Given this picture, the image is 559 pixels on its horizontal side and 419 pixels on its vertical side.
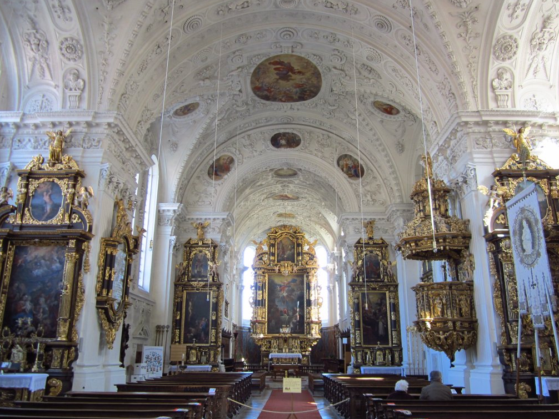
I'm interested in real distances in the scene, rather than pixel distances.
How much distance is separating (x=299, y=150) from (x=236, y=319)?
1533 centimetres

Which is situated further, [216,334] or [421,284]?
[216,334]

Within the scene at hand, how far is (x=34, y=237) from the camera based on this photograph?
33.3 ft

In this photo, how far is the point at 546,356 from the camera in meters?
9.20

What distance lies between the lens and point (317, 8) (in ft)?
42.4

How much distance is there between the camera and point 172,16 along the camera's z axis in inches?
462

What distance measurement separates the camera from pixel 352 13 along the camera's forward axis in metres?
12.8

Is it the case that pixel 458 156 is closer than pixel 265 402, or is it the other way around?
pixel 458 156

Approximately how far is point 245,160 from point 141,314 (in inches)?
312

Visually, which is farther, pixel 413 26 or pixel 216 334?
pixel 216 334

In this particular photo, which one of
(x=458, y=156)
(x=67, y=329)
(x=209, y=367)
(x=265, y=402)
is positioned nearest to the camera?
(x=67, y=329)

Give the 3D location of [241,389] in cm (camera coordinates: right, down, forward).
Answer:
(-99, 473, 1261)

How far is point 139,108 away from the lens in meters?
12.9

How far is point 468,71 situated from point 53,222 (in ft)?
33.6

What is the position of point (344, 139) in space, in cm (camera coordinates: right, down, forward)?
(259, -280, 1908)

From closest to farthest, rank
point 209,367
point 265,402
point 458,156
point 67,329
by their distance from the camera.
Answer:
point 67,329
point 458,156
point 265,402
point 209,367

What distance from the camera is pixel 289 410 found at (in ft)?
38.5

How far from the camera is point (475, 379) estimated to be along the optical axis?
10217 mm

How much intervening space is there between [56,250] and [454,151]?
9517 millimetres

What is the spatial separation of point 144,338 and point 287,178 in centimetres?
1134

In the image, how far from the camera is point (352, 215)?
20.0m

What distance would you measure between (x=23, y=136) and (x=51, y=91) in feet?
4.22

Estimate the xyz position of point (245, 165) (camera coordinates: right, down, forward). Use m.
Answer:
(-1.45, -1.91, 20.66)
